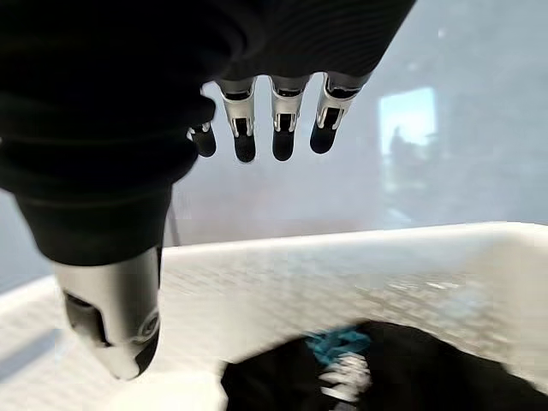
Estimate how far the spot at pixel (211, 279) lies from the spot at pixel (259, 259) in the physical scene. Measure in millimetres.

56 mm

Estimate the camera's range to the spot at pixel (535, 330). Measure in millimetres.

187 mm

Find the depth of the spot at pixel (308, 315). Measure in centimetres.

25.8 cm

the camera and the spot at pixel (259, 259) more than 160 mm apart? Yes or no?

Yes

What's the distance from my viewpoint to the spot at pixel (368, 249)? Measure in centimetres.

23.0 cm

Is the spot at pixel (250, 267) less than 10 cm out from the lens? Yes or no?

No

